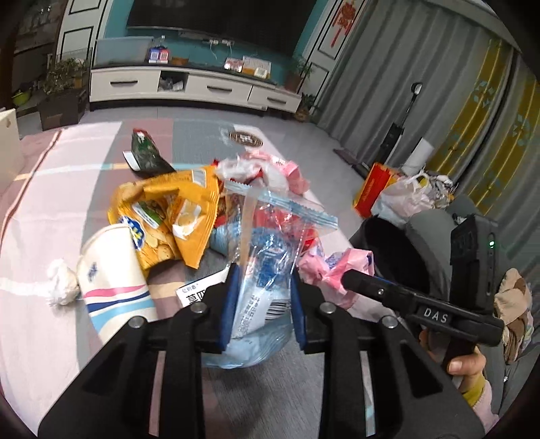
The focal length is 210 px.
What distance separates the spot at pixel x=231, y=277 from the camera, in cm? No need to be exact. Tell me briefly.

The spot at pixel x=231, y=277 sits 10 cm from the camera.

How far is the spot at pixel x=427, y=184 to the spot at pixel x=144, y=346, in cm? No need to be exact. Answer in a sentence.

The Euclidean distance from the spot at pixel x=427, y=184 to the spot at pixel x=144, y=346 measures 153 cm.

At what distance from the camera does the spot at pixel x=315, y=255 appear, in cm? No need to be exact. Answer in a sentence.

The distance from the camera to the spot at pixel x=315, y=255 is 19 cm.

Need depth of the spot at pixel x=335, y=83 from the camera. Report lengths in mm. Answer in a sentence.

Relative to the camera, the spot at pixel x=335, y=83 sits at a depth of 2172 mm.

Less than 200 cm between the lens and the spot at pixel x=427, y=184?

yes

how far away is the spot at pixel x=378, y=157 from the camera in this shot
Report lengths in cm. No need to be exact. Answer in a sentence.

The distance from the camera to the spot at pixel x=378, y=157 is 168 cm.

